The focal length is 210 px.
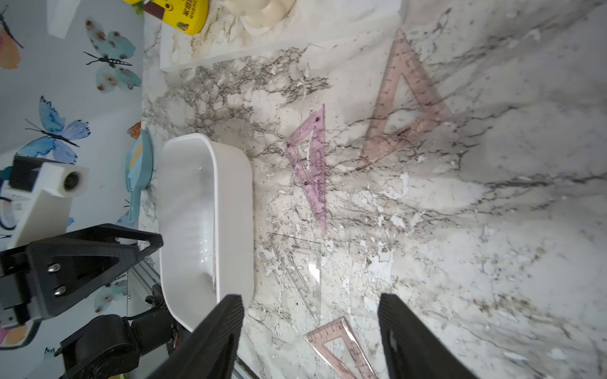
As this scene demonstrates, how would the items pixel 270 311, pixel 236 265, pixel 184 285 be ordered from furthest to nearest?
pixel 184 285 > pixel 270 311 > pixel 236 265

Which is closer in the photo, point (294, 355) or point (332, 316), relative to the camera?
point (332, 316)

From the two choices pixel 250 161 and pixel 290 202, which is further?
pixel 250 161

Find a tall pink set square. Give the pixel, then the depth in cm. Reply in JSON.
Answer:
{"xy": [404, 108], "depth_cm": 18.5}

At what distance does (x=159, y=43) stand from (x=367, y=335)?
2.064ft

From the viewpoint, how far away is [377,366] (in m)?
0.204

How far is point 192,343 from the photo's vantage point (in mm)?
65

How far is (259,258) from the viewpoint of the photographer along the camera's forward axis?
29.7cm

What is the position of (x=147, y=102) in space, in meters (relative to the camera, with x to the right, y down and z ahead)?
(-0.380, -0.192, 0.511)

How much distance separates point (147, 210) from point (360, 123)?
22.05 inches

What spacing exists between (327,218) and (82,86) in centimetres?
65.7

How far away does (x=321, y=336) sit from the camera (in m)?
0.240

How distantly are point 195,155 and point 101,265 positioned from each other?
17.2 centimetres

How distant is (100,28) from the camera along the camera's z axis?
50.4 centimetres

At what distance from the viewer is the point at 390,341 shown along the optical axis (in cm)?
8.4

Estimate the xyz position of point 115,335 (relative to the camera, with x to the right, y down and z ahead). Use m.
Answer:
(-0.311, 0.225, 0.347)

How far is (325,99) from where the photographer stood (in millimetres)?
230

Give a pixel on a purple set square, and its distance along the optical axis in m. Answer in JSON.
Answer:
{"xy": [312, 171], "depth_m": 0.240}

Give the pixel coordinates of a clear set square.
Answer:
[305, 272]

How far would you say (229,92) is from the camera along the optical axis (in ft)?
1.069
